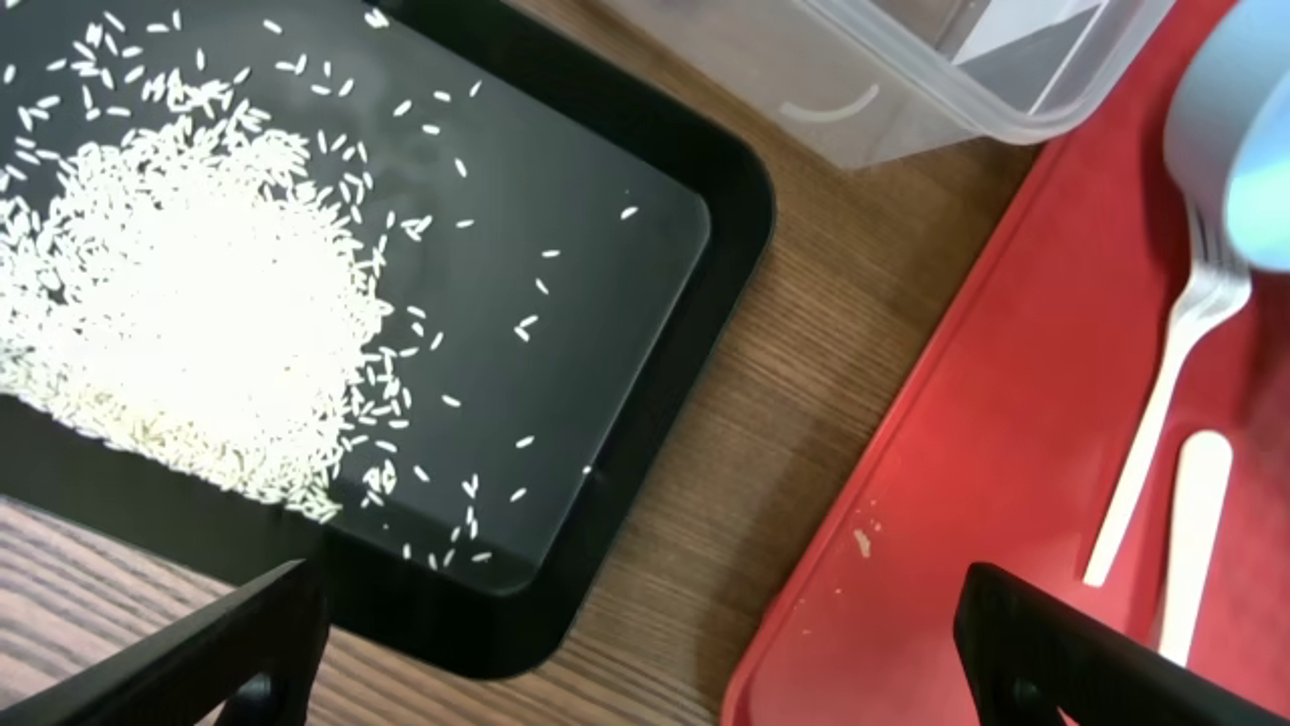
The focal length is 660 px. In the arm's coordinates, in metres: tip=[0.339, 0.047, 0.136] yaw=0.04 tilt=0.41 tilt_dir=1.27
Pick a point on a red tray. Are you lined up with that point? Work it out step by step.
Red tray: at (982, 480)
Where the gripper would land: (586, 430)
Offset right in the image ≈ 0.160 m
Offset up in the image ≈ -0.024 m
Image right, in the arm's axes = (cos(yaw), sin(yaw)) = (cos(0.04), sin(0.04)) = (0.999, 0.040)
Image up, in the arm's axes = (-sin(yaw), cos(yaw)) = (-0.040, 0.999)
Move = offset right · image right + offset up · image up = 0.160 · (0.999, 0.040) + (-0.024) · (-0.040, 0.999) = (0.161, -0.018) m
New position = tip + move = (0.339, 0.047) + (0.161, -0.018) = (0.500, 0.029) m
Distance to move = √(0.161² + (-0.018)²) = 0.162 m
Lined up (within 0.02 m)? 0.162 ≥ 0.02, so no
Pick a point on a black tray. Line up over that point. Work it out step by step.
Black tray: at (579, 144)
Where the gripper would land: (586, 430)
Offset right in the image ≈ -0.003 m
Offset up in the image ≈ 0.101 m
Image right, in the arm's axes = (cos(yaw), sin(yaw)) = (cos(0.04), sin(0.04)) = (0.999, 0.040)
Image up, in the arm's axes = (-sin(yaw), cos(yaw)) = (-0.040, 0.999)
Move = offset right · image right + offset up · image up = -0.003 · (0.999, 0.040) + 0.101 · (-0.040, 0.999) = (-0.007, 0.101) m
New position = tip + move = (0.339, 0.047) + (-0.007, 0.101) = (0.332, 0.148) m
Distance to move = √((-0.007)² + 0.101²) = 0.101 m
Lined up to begin with (within 0.02 m)? 0.101 ≥ 0.02, so no
